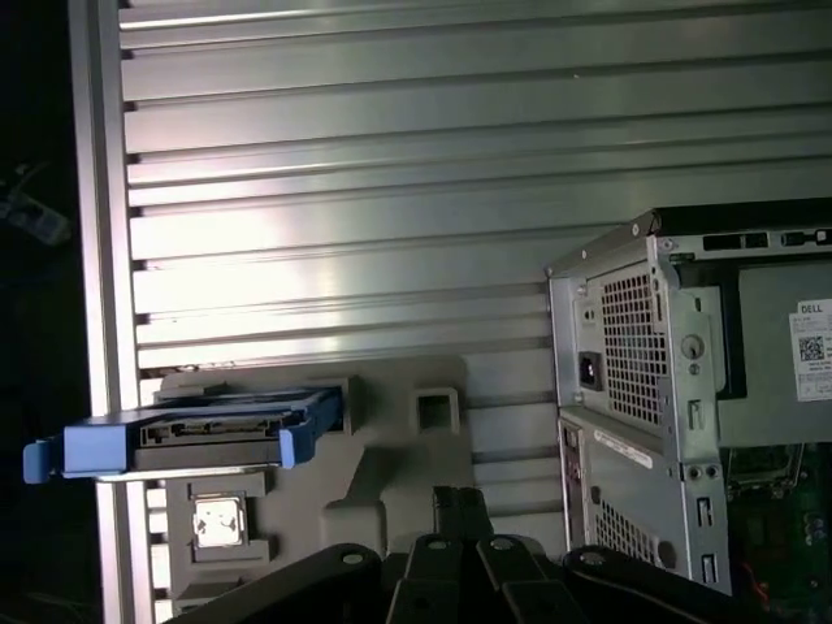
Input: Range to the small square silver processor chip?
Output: Close to 34.8 cm.
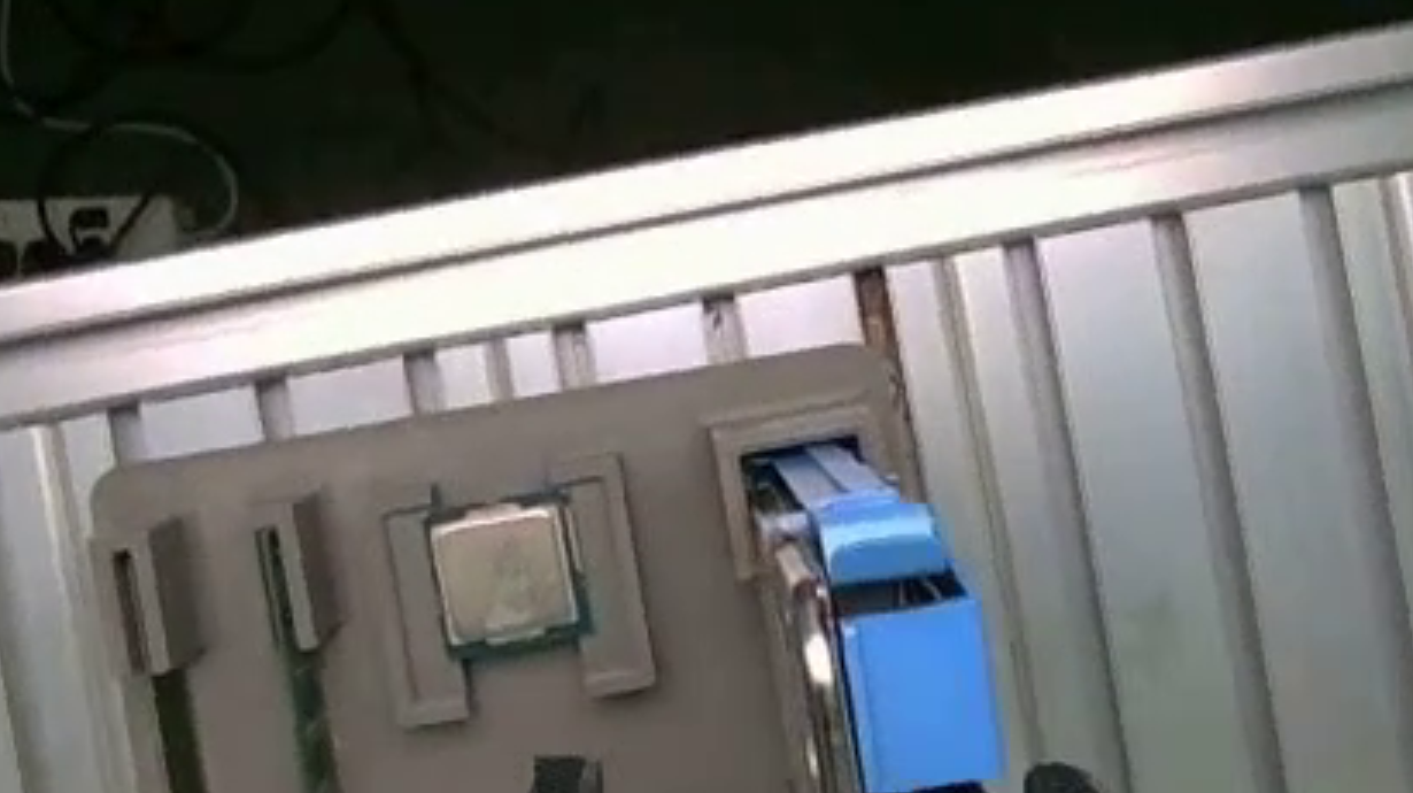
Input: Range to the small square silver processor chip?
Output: Close to 33.6 cm.
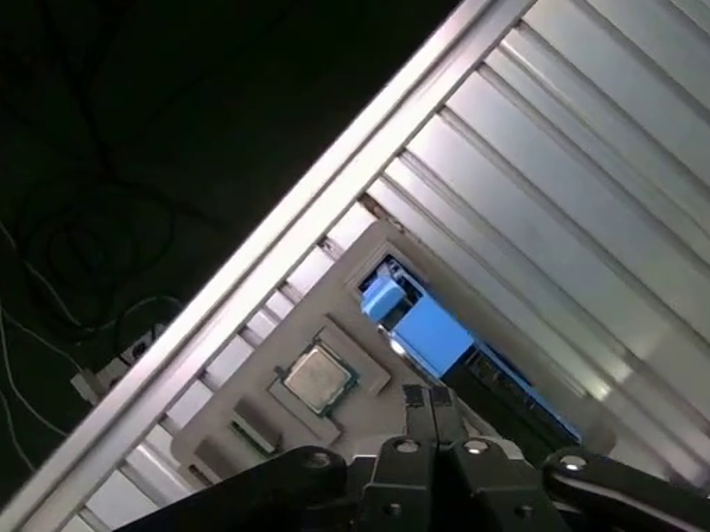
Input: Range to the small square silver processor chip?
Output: Close to 34.6 cm.
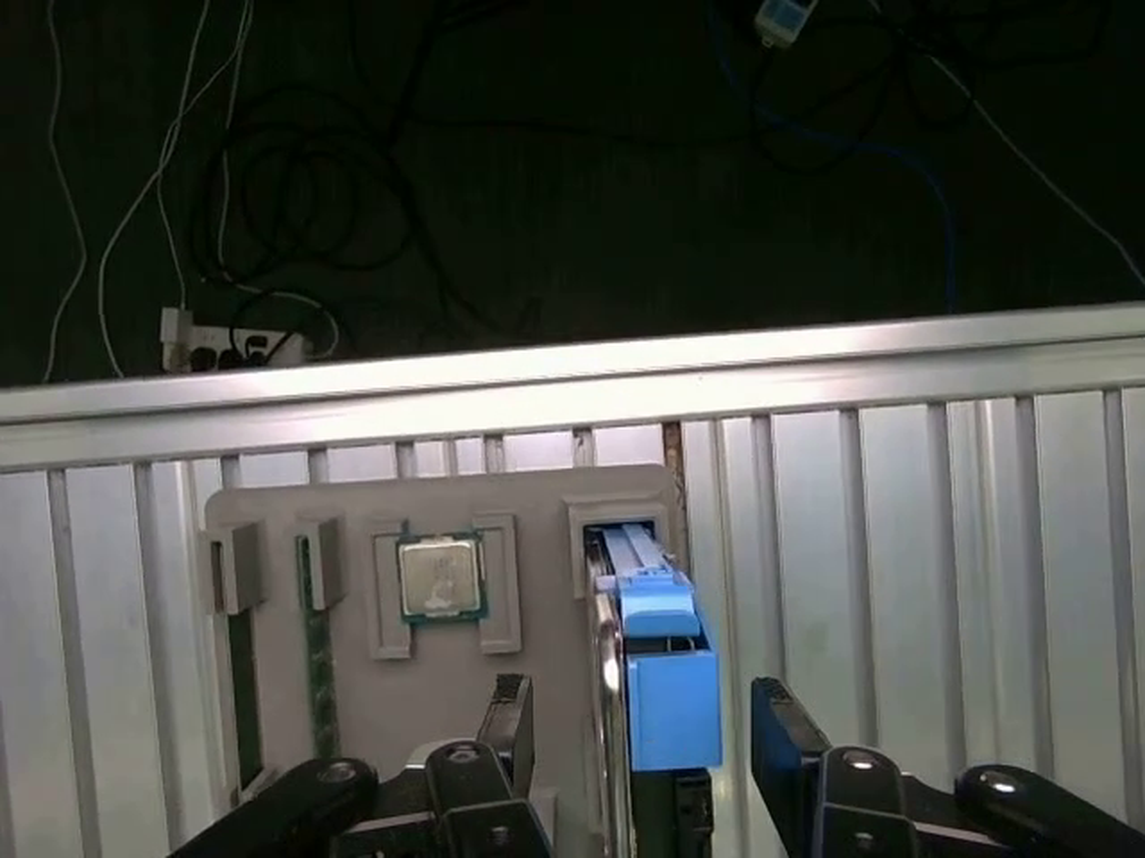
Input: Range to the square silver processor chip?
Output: Close to 29.7 cm.
